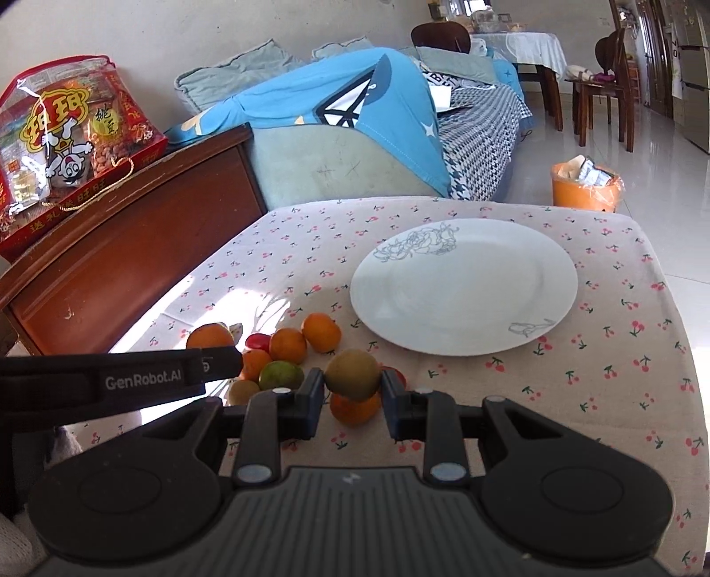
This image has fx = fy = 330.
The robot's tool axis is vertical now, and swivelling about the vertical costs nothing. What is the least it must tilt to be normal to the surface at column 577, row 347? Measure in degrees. 0
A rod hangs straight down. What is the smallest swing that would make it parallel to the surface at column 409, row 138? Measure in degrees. 5
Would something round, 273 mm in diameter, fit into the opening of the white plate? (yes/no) no
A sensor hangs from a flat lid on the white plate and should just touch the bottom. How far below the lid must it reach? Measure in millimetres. 13
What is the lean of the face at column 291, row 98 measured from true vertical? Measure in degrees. 5
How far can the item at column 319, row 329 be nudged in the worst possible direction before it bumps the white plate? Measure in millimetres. 21
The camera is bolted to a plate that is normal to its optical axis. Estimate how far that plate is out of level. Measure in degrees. 55
